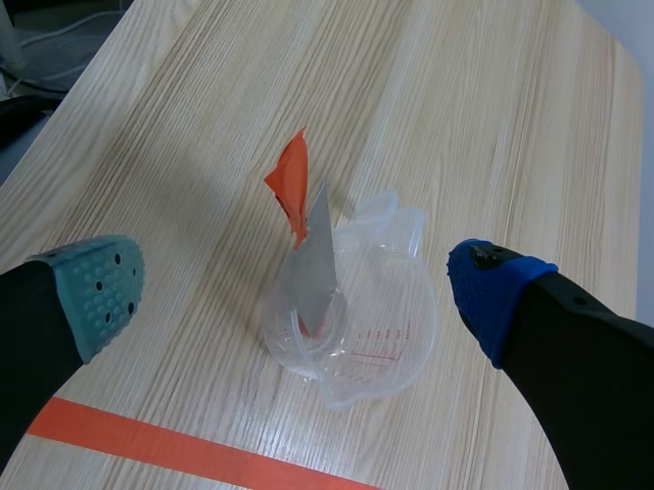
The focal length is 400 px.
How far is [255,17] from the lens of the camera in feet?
1.064

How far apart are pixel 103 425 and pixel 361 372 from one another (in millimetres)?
153

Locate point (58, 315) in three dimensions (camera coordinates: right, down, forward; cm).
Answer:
(-5.7, 1.5, 8.2)

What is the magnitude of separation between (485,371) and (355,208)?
18.6 centimetres

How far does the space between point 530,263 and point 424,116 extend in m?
0.323

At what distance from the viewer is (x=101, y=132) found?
0.256 metres

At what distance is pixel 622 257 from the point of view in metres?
0.481

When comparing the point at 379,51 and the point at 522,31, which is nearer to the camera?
the point at 379,51

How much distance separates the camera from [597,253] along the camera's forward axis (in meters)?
0.459

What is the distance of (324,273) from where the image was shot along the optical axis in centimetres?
24.0

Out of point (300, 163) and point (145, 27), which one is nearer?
point (300, 163)

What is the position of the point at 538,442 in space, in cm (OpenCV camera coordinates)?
(18.9, 18.5, 36.5)

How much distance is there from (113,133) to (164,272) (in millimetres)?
97

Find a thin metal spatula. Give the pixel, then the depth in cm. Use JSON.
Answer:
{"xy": [313, 267], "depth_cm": 21.7}

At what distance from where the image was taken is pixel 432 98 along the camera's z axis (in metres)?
0.394

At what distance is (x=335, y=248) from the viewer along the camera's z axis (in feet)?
1.028

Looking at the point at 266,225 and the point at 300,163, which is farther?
the point at 266,225

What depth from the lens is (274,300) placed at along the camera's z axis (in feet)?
0.879
